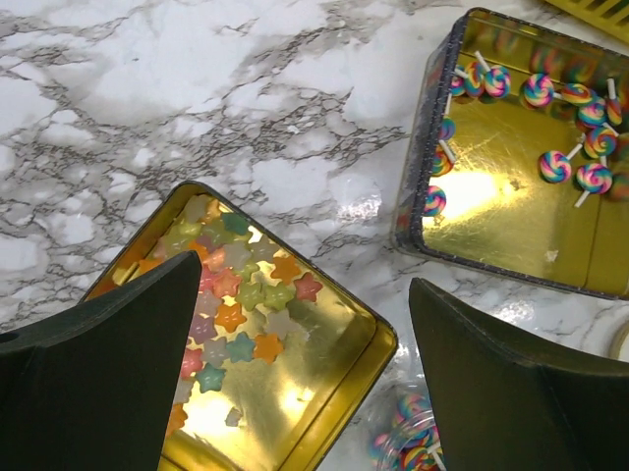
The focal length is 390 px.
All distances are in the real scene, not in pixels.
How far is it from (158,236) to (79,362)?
0.200 m

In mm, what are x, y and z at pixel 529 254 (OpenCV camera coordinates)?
(171, 12, 308)

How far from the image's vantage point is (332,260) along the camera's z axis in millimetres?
293

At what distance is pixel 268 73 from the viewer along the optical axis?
29.4 cm

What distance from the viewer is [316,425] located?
0.920 feet

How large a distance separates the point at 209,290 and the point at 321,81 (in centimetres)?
18.0

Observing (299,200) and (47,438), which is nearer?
(47,438)

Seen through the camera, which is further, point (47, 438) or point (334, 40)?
point (334, 40)

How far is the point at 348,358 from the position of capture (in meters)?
0.287

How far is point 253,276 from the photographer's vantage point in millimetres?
277

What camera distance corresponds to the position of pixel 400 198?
296 millimetres

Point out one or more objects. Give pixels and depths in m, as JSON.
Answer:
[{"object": "gold tin", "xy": [378, 339], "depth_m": 0.282}]

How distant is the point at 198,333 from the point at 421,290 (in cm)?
19.6

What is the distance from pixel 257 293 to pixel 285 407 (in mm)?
87

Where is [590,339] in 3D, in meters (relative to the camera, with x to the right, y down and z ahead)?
(0.227, 0.082, 0.316)

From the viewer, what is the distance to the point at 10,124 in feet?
0.887

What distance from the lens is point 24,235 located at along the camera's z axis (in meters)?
0.268

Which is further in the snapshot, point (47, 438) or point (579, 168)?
point (579, 168)
